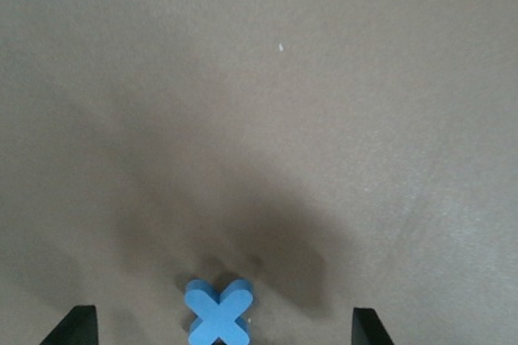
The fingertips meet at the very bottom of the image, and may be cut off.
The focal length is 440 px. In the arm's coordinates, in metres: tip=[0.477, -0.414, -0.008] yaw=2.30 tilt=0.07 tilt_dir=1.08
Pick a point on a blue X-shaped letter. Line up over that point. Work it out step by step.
Blue X-shaped letter: at (219, 320)
Spot straight below the gripper: (224, 333)
Error right in the picture ≈ -0.001 m
Error up in the picture ≈ 0.009 m
Picture right, in the arm's axes = (cos(yaw), sin(yaw)) = (cos(2.30), sin(2.30)) = (-0.666, 0.746)
Picture up, in the arm's axes = (-sin(yaw), cos(yaw)) = (-0.746, -0.666)
Move = error right × picture right + error up × picture up = -0.001 × (-0.666, 0.746) + 0.009 × (-0.746, -0.666) = (-0.006, -0.007) m
Goal = tip + move = (0.477, -0.414) + (-0.006, -0.007) = (0.471, -0.421) m
Length of the move = √((-0.006)² + (-0.007)²) = 0.009 m
Lined up before moving (within 0.02 m)? 0.009 < 0.02, so yes
